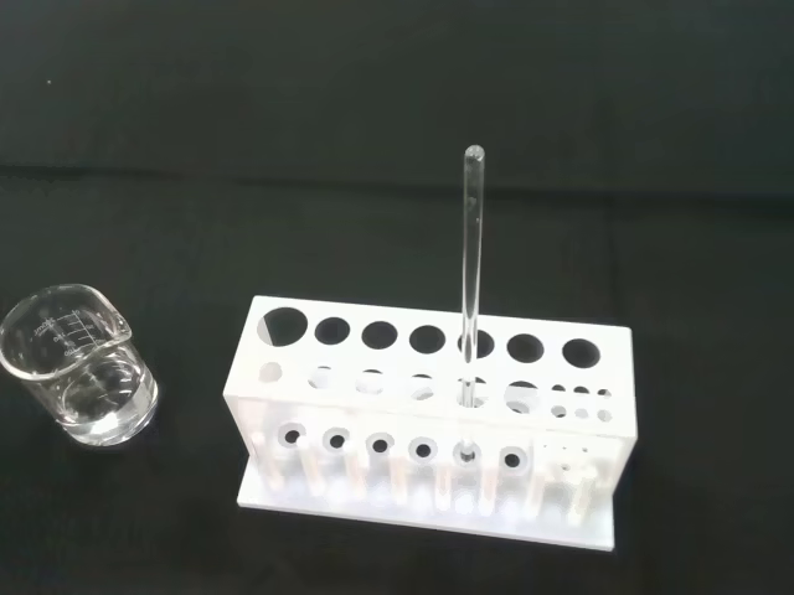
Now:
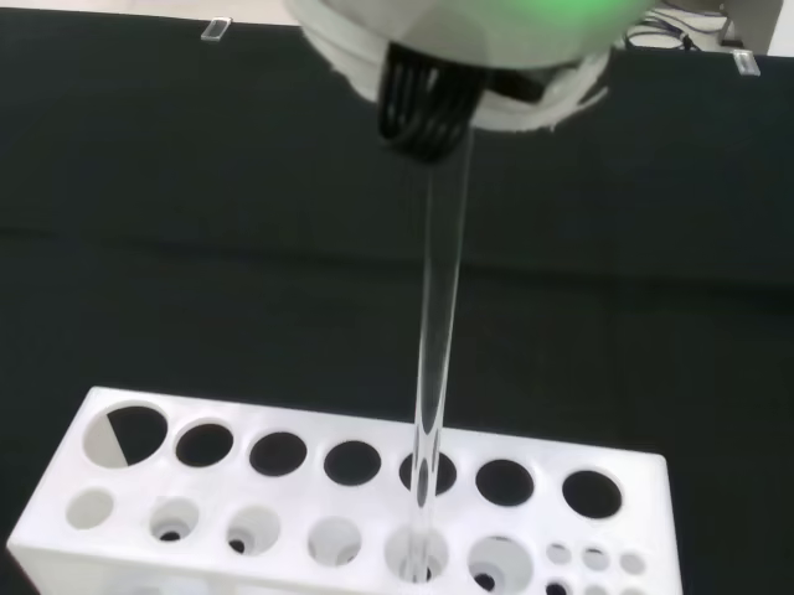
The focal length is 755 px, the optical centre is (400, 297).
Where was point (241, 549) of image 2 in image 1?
[361, 392]
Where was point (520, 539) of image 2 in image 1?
[535, 383]
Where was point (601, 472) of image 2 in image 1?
[587, 339]
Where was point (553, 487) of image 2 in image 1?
[556, 350]
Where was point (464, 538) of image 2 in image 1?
[500, 383]
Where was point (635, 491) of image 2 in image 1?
[609, 350]
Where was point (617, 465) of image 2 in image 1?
[598, 334]
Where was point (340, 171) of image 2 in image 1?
[396, 110]
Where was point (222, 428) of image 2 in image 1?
[342, 320]
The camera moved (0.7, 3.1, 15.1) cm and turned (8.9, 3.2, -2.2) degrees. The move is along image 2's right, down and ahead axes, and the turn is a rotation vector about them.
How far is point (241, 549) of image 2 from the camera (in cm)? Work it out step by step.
Same point in image 1: (361, 392)
Lens distortion: small
With the camera's turn undone = (361, 392) rotated by (-8.9, -3.2, 2.2) degrees = (310, 513)
Shift in x = 310 - 241 = 69 px
Pixels from centre = 310 - 400 = -90 px
Depth = (focal length * move right - pixels from centre * move ahead) / shift = (755 * 0.7 - (-90) * 15.1) / 69 = (528.5 - (-1359)) / 69 = 1887.5 / 69 = 27.4 cm
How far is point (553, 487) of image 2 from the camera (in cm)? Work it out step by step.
Same point in image 1: (556, 350)
Lens distortion: small
With the camera's turn undone = (556, 350) rotated by (-8.9, -3.2, 2.2) degrees = (511, 474)
Shift in x = 511 - 553 = -42 px
Pixels from centre = 511 - 400 = 111 px
Depth = (focal length * move right - pixels from centre * move ahead) / shift = (755 * 0.7 - 111 * 15.1) / (-42) = (528.5 - 1676.1) / (-42) = -1147.6 / (-42) = 27.3 cm
